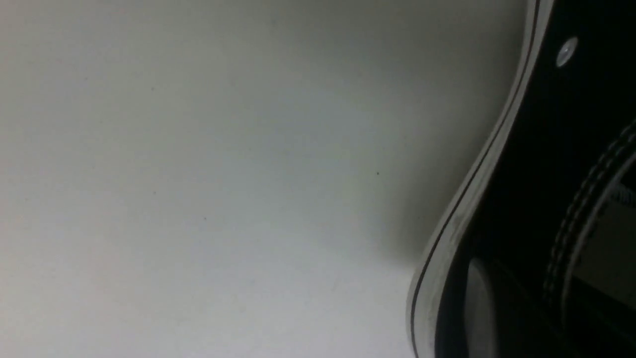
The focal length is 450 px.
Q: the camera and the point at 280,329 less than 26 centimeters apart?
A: yes
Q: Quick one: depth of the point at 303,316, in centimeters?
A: It's 19.9 centimeters away.
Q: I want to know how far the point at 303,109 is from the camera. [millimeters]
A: Close to 186 millimeters.
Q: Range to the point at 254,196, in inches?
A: Depth: 7.4 inches.
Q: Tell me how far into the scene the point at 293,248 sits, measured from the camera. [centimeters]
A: 19.3 centimeters from the camera.
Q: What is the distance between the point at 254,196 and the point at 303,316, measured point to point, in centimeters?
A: 5.8 centimeters or so.
